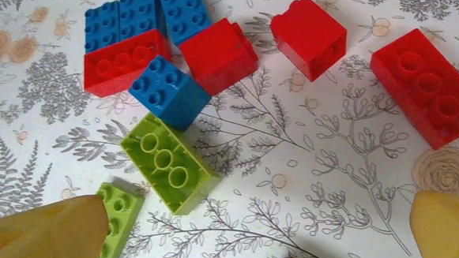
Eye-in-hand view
Q1. Tell me if the red lego at (438, 100) is on the left or right side of the fingertips as seen in the image.
A1. right

Q2. With the lime green studded plastic brick at (176, 171) as reference, answer right or left: where is the red lego at (438, 100) in the image?
A2. right

Q3. In image coordinates, must the lime green studded plastic brick at (176, 171) move up or down to reach the red lego at (438, 100)?
A3. up

